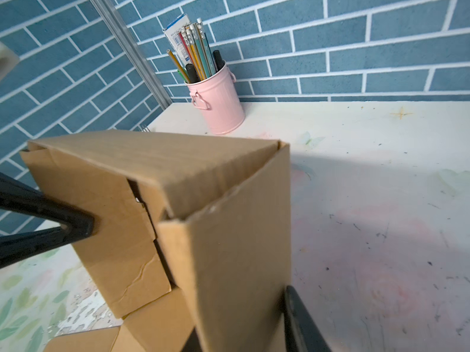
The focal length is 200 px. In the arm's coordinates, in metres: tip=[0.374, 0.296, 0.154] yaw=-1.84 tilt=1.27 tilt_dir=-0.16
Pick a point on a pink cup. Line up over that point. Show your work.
Pink cup: at (214, 93)
Where the gripper would land: (249, 297)
Error right in the image: about -0.088 m
Error up in the image: about 0.374 m
Image right, in the arm's axes = (cos(yaw), sin(yaw)) = (cos(-1.84), sin(-1.84)) = (-0.266, -0.964)
Image up, in the arm's axes = (-sin(yaw), cos(yaw)) = (0.964, -0.266)
Move = error right * image right + error up * image up = -0.088 * (-0.266, -0.964) + 0.374 * (0.964, -0.266) = (0.384, -0.015) m
Goal = tip + move = (0.374, 0.296) + (0.384, -0.015) = (0.758, 0.281) m
Distance to move = sqrt(0.384^2 + (-0.015)^2) = 0.384 m
Lined up already (within 0.02 m)? 0.384 >= 0.02, so no
